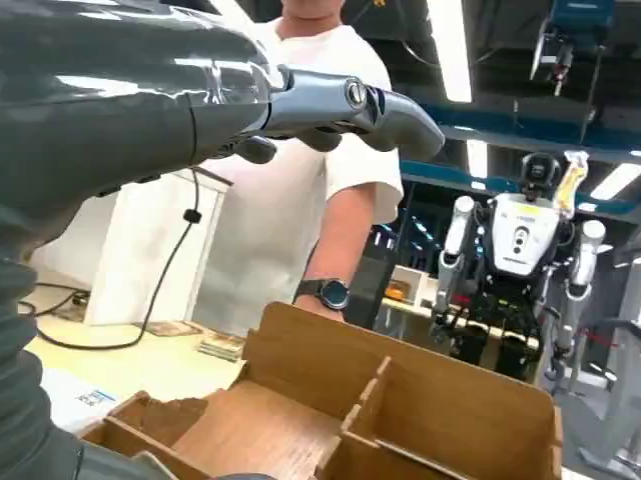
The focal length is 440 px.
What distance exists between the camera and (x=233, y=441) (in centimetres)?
24.8

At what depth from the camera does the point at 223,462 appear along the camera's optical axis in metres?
0.23

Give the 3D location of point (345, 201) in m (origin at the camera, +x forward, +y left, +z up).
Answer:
(0.707, -0.040, 0.062)

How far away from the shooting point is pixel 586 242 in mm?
1878

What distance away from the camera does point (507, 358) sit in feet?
6.66

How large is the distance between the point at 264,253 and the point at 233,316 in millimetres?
148

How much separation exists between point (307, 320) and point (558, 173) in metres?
2.10

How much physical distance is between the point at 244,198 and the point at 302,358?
59.0 cm

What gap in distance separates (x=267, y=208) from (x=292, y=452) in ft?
2.08

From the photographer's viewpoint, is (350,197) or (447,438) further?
(350,197)

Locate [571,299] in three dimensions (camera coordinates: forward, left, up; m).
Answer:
(1.883, -1.094, -0.260)

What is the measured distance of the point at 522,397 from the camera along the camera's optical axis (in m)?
0.25

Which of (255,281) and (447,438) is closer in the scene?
(447,438)

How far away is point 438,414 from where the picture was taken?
0.869ft

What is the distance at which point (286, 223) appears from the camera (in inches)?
33.74

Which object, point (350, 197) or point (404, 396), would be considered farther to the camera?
point (350, 197)

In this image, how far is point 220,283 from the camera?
34.97 inches

